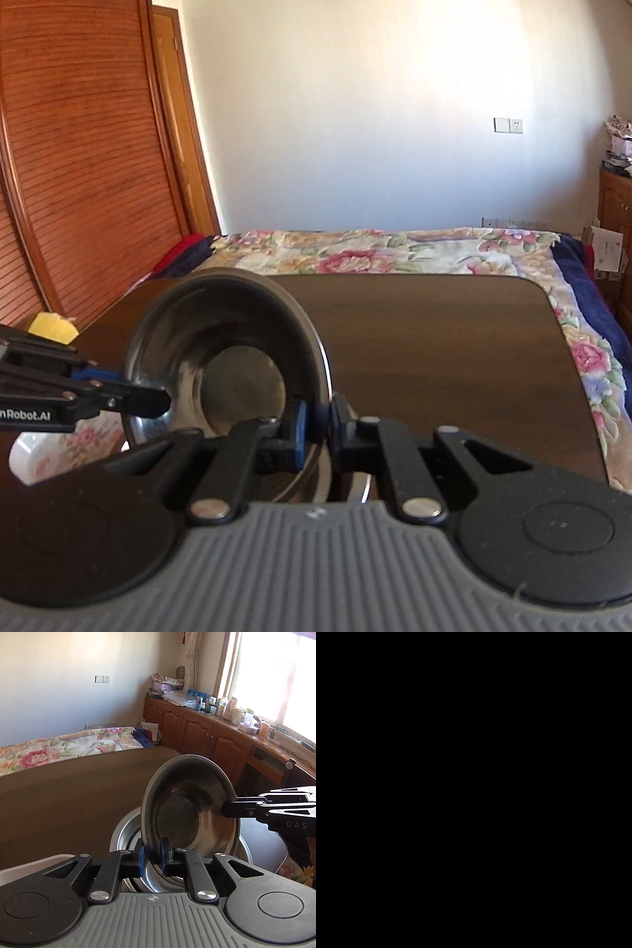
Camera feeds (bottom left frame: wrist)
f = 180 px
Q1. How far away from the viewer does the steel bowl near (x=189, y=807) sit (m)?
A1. 0.204 m

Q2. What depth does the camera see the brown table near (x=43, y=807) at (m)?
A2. 0.273 m

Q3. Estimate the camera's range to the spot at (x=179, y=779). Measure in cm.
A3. 18.2 cm

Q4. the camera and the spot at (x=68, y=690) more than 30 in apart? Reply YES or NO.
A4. YES

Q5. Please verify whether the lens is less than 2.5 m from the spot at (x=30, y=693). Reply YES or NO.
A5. YES

